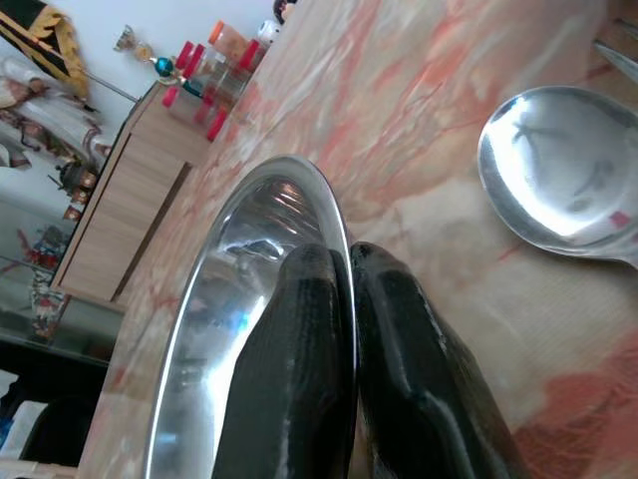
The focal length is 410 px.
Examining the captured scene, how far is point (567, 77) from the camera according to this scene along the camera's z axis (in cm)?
13.5

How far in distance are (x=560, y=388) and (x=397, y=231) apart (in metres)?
0.095

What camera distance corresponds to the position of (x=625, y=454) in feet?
0.269

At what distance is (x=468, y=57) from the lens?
0.192 m

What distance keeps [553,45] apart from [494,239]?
0.260ft

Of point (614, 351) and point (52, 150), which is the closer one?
point (614, 351)

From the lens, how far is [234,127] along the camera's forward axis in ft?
2.080

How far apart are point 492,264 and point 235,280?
127mm

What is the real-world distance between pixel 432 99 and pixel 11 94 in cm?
151.2

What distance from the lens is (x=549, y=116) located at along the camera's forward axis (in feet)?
0.372

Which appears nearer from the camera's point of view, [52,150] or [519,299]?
[519,299]

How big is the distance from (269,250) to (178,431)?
0.337 ft

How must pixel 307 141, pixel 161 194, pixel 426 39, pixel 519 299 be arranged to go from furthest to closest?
pixel 161 194
pixel 307 141
pixel 426 39
pixel 519 299

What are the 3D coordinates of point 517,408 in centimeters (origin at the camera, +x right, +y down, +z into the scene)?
(5.3, 4.6, 10.3)

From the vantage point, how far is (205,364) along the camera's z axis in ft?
0.686

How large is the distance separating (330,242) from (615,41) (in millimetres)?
111

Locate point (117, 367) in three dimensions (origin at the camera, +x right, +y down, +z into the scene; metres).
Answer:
(-0.307, 0.206, 0.606)

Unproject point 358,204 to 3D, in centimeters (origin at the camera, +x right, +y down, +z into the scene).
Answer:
(2.2, -1.6, 21.8)

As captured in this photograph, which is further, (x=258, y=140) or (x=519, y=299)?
(x=258, y=140)

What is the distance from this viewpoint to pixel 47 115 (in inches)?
51.27

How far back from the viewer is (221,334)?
21.0 cm

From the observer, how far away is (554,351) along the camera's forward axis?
0.333ft

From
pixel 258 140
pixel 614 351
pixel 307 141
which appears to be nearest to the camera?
pixel 614 351
